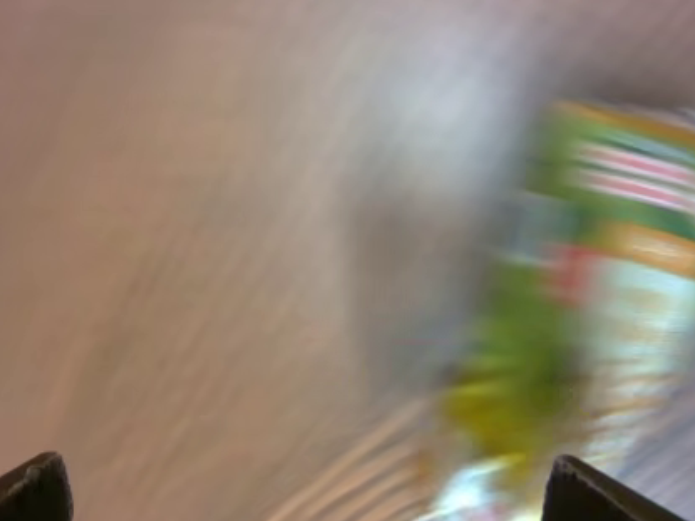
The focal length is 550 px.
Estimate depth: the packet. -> About 17.0 cm
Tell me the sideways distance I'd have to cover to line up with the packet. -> Right: 10.0 cm
